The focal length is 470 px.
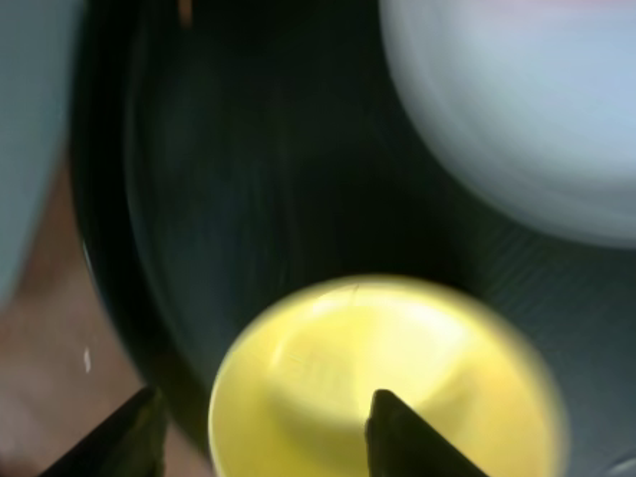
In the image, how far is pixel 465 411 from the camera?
0.649 ft

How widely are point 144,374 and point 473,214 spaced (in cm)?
16.3

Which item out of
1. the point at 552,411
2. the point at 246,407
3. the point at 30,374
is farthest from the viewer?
the point at 30,374

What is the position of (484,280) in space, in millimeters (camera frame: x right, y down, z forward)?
(69, 18, 204)

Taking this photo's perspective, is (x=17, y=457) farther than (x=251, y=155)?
Yes

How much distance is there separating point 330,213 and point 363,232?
1.6 centimetres

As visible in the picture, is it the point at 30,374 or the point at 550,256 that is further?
the point at 30,374

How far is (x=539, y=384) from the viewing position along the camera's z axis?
0.690 feet

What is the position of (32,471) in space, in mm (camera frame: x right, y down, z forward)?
(-167, 137, 252)

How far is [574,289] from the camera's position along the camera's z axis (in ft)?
0.660

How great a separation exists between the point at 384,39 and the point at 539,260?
109 millimetres

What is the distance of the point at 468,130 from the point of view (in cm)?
18.8

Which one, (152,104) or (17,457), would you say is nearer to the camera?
(152,104)

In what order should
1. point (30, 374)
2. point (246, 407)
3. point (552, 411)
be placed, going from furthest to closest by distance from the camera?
point (30, 374) → point (552, 411) → point (246, 407)

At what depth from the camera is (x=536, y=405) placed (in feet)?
0.541

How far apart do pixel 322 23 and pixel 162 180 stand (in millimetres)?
95

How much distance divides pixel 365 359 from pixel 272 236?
0.225ft

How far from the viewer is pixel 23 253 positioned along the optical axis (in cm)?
21.6

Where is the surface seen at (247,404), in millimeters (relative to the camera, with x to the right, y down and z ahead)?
(-30, 69, 192)

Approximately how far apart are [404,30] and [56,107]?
0.482ft

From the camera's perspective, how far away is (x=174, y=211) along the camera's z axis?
20.8cm

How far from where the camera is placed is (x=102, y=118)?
0.193 m

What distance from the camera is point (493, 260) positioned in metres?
0.202
